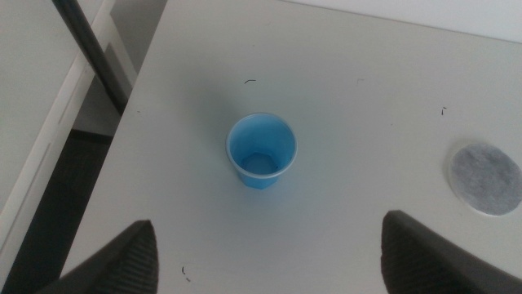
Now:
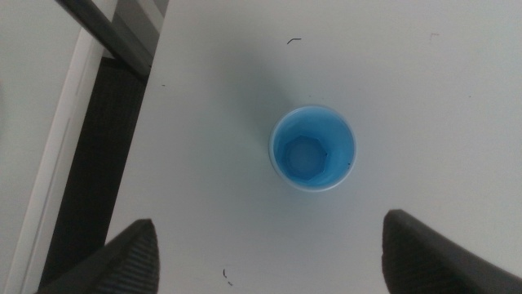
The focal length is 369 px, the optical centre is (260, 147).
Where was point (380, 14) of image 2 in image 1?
[317, 64]
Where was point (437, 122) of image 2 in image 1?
[366, 142]
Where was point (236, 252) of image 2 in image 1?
[195, 251]
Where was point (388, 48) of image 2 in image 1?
[324, 87]
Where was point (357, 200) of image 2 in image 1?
[303, 204]
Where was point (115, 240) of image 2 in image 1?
on the gripper
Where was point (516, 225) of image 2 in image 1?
[439, 224]
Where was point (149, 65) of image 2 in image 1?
[127, 95]
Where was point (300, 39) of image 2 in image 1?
[255, 80]
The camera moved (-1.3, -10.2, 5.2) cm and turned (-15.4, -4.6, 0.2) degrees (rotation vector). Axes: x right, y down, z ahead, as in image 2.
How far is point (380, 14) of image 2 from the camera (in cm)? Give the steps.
Match in image 1: (317, 64)
Lens distortion: small
With the camera's turn undone = (317, 64) rotated by (15.4, 4.6, -0.2) degrees = (355, -53)
Shift in y = -53 - 14 = -67 px
Pixels from centre = -53 - 147 = -200 px
Depth = (focal length × move down - pixels from centre × move ahead) / shift = (369 × (-10.2) - (-200) × 5.2) / (-67) = (-3763.8 - (-1040)) / (-67) = -2723.8 / (-67) = 40.7 cm
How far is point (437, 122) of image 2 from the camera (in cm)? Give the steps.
Match in image 1: (366, 142)
Lens distortion: small
With the camera's turn undone = (366, 142) rotated by (15.4, 4.6, -0.2) degrees = (404, 38)
Shift in y = 38 - 122 = -84 px
Pixels from centre = 38 - 147 = -109 px
Depth = (focal length × move down - pixels from centre × move ahead) / shift = (369 × (-10.2) - (-109) × 5.2) / (-84) = (-3763.8 - (-566.8)) / (-84) = -3197 / (-84) = 38.1 cm
